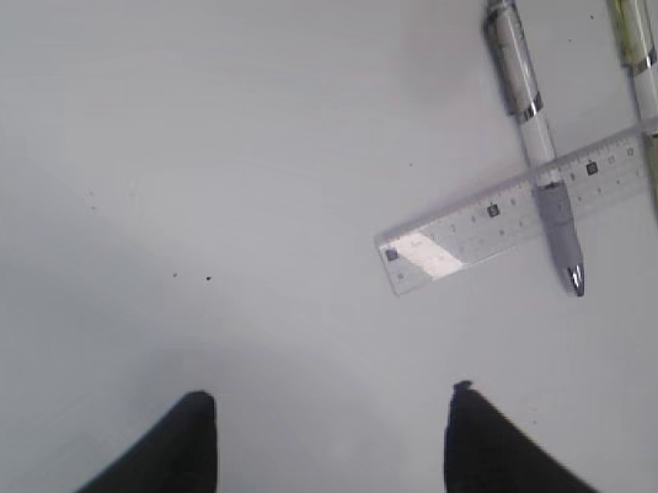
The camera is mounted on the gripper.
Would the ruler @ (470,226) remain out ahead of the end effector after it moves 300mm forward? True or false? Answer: false
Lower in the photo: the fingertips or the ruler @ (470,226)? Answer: the fingertips
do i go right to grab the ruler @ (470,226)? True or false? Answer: true
